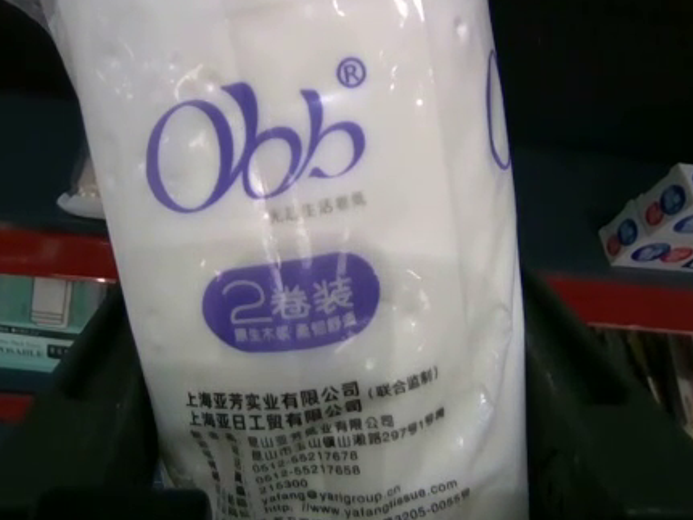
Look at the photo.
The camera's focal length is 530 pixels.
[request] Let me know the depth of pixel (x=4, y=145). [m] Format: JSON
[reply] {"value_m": 0.386}
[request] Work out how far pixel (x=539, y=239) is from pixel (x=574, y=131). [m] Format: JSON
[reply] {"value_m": 0.133}
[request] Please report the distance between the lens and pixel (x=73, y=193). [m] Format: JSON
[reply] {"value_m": 0.356}
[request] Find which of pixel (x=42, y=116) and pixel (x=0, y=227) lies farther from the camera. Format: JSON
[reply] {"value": "pixel (x=42, y=116)"}
